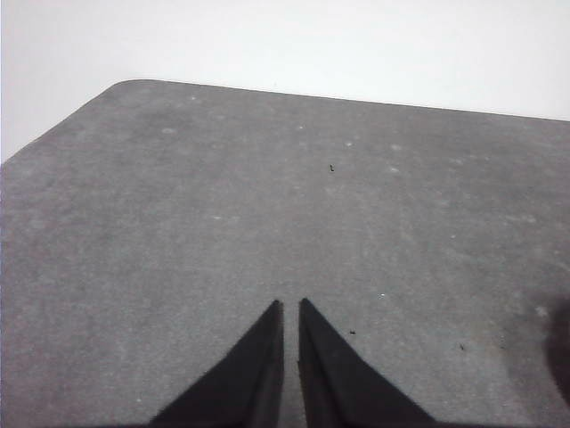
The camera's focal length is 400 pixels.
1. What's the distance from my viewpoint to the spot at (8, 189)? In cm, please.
37.2
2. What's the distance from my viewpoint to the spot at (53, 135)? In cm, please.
47.6
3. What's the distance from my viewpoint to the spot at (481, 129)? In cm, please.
63.6
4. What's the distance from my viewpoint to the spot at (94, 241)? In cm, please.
32.3
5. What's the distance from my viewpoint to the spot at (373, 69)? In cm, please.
67.4
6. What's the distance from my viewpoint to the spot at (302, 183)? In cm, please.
43.7
